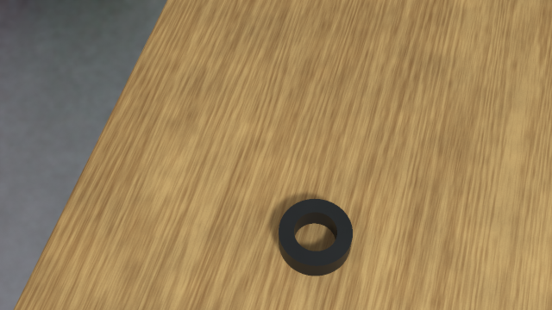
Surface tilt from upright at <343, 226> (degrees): 90
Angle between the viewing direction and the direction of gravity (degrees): 32
